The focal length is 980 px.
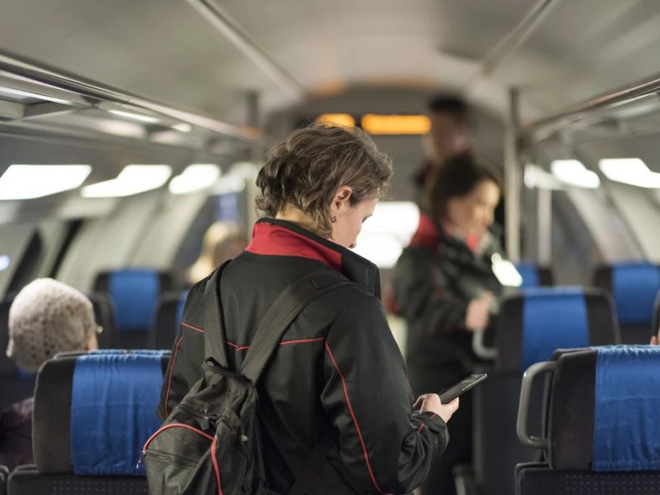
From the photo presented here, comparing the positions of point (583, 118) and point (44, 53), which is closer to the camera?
point (44, 53)

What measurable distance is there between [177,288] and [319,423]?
5478mm

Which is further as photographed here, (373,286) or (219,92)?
(219,92)

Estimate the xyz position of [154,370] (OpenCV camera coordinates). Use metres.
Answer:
(-0.53, 0.37, 2.96)

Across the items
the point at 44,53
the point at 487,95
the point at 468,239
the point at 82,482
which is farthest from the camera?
the point at 487,95

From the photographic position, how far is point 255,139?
330 inches

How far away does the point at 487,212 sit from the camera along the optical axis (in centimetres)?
528

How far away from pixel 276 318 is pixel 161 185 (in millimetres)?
5597

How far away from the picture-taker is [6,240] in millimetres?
5737

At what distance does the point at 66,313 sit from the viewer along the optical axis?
3546 mm

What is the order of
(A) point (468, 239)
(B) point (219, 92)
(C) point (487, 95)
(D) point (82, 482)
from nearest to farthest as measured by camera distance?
1. (D) point (82, 482)
2. (A) point (468, 239)
3. (B) point (219, 92)
4. (C) point (487, 95)

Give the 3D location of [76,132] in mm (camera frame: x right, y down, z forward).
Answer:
(-1223, -557, 4752)

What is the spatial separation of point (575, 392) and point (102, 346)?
9.30 feet

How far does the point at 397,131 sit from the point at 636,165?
246 inches

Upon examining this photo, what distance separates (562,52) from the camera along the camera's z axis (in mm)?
6234

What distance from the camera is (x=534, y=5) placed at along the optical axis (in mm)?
5432

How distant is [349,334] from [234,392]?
0.30 metres

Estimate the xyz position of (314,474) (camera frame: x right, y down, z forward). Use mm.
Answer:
(-36, 516, 2228)

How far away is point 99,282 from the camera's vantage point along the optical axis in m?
6.74

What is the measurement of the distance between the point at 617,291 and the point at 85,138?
11.8 feet

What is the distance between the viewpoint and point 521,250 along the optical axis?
10.4 m

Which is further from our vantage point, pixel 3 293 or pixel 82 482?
pixel 3 293

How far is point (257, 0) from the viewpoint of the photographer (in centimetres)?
548
